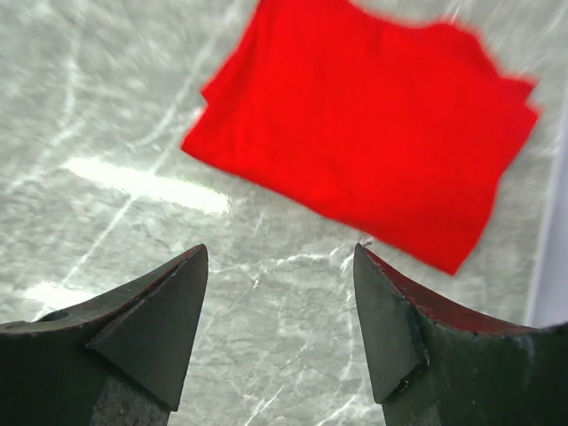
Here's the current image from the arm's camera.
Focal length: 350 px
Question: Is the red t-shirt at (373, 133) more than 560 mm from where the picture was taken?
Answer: no

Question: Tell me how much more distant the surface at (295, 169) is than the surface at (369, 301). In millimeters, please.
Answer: 215

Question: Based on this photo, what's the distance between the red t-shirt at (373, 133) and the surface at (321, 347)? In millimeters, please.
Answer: 212

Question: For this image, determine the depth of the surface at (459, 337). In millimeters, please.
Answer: 56

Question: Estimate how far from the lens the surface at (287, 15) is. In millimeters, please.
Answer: 344

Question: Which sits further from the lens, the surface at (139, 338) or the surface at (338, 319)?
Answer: surface at (338, 319)

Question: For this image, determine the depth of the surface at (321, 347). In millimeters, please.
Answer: 336

